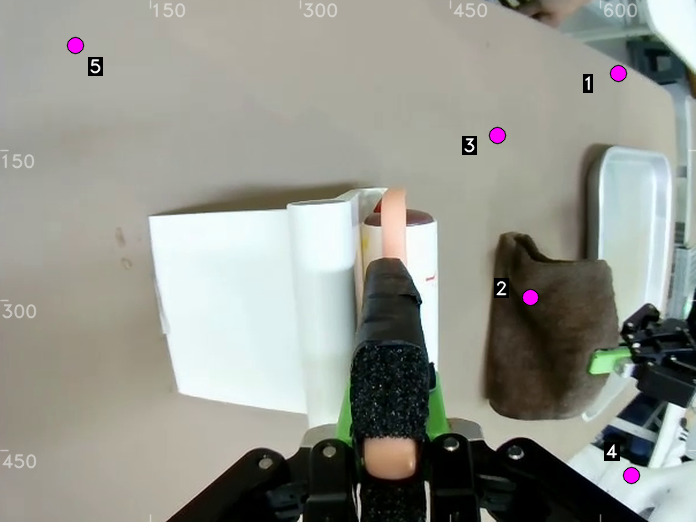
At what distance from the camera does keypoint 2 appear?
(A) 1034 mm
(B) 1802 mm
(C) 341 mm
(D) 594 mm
C
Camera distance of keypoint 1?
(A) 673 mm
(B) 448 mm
B
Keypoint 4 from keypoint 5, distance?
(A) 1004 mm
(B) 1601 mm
A
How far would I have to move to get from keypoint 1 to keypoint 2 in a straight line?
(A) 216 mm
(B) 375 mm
B
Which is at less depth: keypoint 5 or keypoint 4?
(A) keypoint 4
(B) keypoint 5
B
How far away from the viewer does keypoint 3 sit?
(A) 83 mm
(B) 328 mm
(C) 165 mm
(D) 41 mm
B
